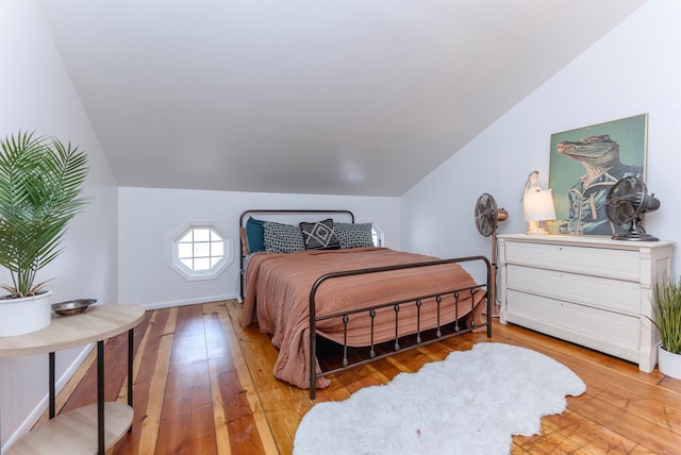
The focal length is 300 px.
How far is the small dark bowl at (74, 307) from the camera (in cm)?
132.5
